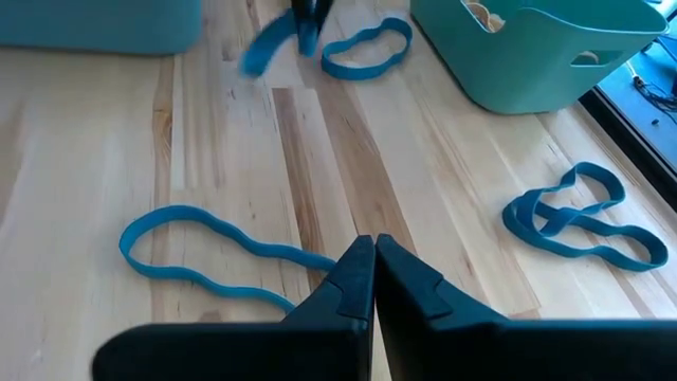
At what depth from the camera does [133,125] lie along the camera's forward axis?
274mm

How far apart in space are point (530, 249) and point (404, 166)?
0.425 feet

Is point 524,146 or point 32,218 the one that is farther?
point 524,146

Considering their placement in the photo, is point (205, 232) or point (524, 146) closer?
point (205, 232)

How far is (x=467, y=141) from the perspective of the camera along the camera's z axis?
0.356 meters

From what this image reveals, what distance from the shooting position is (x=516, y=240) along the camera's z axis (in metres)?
0.296

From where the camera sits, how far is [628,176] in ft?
1.263

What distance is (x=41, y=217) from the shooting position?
0.217m

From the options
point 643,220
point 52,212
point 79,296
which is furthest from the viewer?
point 643,220

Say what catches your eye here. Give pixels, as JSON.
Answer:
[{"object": "blue band", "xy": [212, 259]}]

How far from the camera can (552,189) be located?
1.049ft

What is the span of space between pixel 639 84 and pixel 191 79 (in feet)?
10.595

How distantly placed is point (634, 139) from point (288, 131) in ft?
1.323

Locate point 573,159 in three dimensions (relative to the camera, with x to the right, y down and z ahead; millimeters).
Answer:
(255, -35, 380)

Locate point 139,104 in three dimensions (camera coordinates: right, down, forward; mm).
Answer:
(-174, -73, 288)

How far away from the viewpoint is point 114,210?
231 mm

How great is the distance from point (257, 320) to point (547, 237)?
24.3 centimetres

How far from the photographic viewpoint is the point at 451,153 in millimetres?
339
